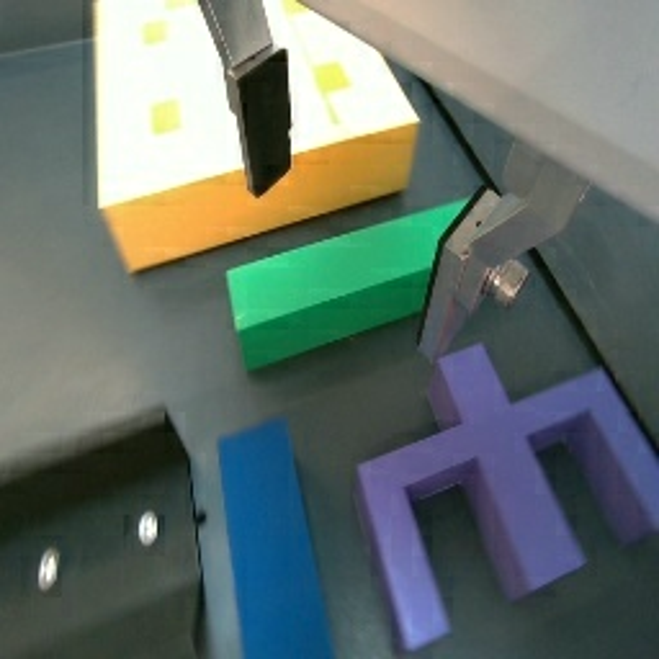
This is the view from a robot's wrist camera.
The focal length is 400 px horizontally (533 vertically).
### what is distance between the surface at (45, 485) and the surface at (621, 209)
About 37.1 cm

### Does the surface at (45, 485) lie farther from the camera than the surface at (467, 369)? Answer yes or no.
No

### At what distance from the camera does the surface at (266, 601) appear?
About 17.7 cm

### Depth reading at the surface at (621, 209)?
About 27.1 cm

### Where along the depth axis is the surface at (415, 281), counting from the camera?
About 26.7 cm

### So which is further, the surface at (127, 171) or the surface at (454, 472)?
The surface at (127, 171)

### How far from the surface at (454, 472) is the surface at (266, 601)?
About 11.1 cm

